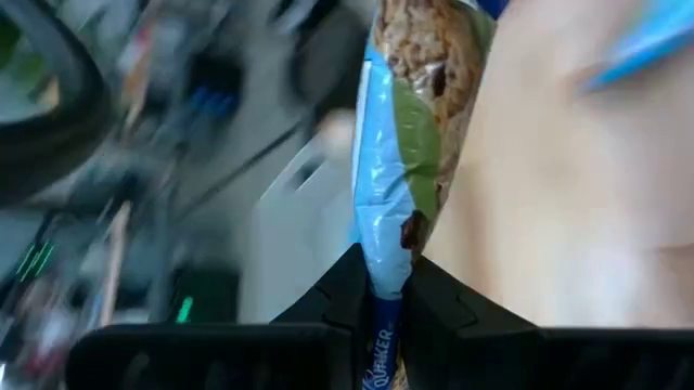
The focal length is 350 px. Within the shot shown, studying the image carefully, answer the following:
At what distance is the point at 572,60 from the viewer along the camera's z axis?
9.45 inches

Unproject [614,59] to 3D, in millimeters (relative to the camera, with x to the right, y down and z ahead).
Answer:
(152, -80, 199)

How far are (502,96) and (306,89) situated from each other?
189mm

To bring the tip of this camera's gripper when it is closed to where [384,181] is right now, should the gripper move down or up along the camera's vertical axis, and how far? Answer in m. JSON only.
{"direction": "up", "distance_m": 0.023}

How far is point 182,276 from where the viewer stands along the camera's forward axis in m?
2.562

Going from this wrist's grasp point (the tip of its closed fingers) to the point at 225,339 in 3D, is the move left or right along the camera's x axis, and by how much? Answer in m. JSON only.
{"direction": "left", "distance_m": 0.022}

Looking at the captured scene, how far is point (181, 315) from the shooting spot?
8.168 feet

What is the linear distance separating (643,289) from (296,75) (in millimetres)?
336

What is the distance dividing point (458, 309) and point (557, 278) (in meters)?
0.199

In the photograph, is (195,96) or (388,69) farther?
(195,96)

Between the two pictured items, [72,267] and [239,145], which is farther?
[239,145]

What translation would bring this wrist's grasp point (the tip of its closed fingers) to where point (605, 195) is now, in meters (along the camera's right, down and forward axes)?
(0.146, -0.021, 0.102)

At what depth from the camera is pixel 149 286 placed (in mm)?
2672

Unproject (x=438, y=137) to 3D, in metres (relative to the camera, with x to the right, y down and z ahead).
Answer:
(0.018, -0.013, 0.073)

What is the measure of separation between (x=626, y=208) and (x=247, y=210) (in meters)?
2.868

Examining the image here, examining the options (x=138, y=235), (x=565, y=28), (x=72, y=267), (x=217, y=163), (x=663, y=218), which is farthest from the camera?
(x=217, y=163)

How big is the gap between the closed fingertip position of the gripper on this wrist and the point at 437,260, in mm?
205

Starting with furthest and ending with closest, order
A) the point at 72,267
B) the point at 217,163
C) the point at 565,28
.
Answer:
the point at 217,163 > the point at 72,267 > the point at 565,28

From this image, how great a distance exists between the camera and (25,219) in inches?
98.25

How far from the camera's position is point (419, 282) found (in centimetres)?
7.7

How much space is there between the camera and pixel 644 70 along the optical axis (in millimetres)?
206

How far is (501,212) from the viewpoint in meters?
0.263

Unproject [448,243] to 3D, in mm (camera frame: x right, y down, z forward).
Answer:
(83, 38, 295)

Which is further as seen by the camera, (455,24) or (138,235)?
(138,235)

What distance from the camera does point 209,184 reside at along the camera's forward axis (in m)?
3.850

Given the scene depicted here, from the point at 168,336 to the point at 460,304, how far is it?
5.0cm

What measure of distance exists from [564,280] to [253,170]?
2891mm
